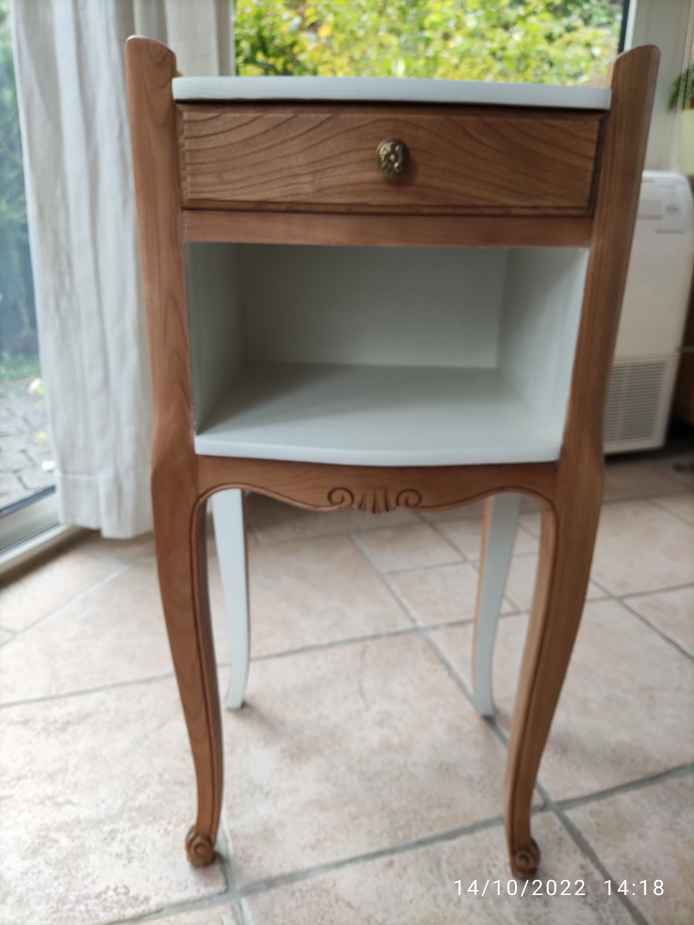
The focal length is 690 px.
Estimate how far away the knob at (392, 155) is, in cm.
42.4
